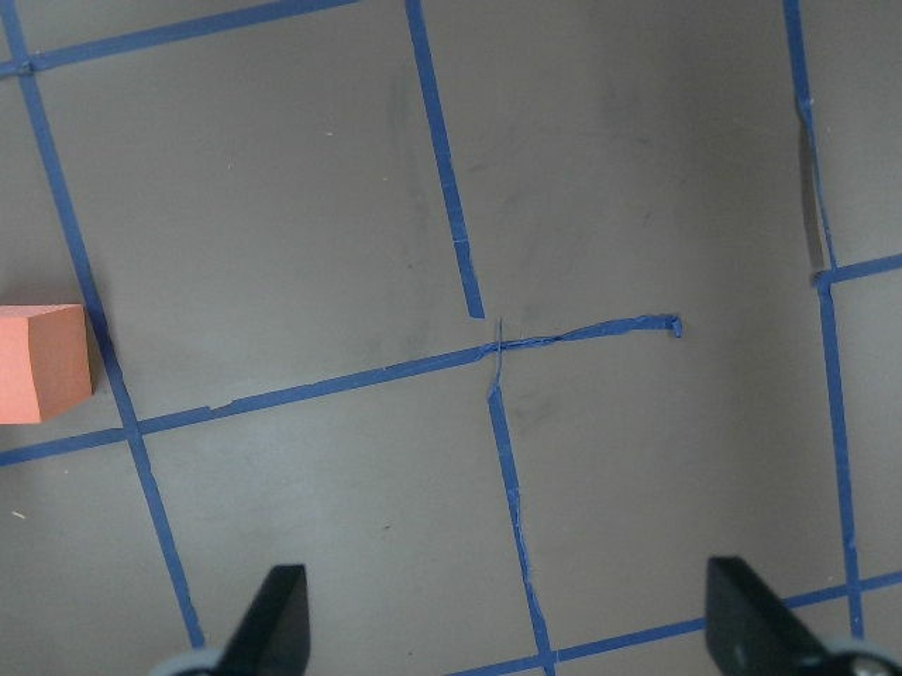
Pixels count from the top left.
**Question:** How far is the orange block located at 45,376 displaced vertically from the end effector's aim, in the end effector frame in cm? Reply in plain English.
**Answer:** In the gripper's frame, the orange block located at 45,376 sits relative to its pointing line, up or down, at 1.3 centimeters up.

**Question:** Relative to the gripper, how far over to the left or right is the orange block located at 45,376 in cm? Reply in plain English.
**Answer:** To line the gripper up with the orange block located at 45,376, it needs to move 25.3 centimeters to the left.

**Question:** How far does the hand have to reach forward to get level with the orange block located at 45,376 in cm? Reply in plain English.
**Answer:** Along the tool axis, the orange block located at 45,376 sits beyond the tool tip by 22.2 centimeters.

